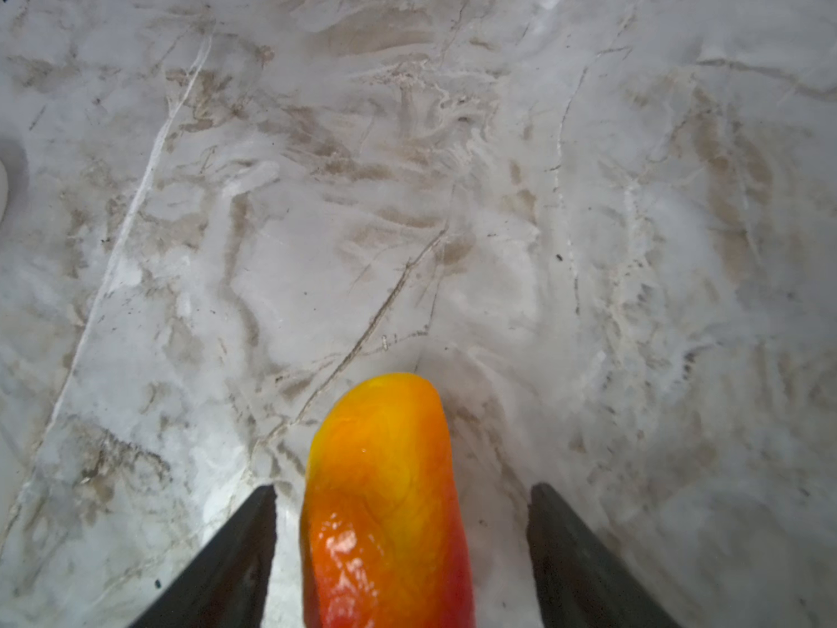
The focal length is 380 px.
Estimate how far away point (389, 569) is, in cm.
8.6
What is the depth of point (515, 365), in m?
0.132
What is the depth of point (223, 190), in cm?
18.0
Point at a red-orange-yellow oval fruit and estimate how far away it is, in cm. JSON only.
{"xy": [383, 538], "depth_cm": 8.9}
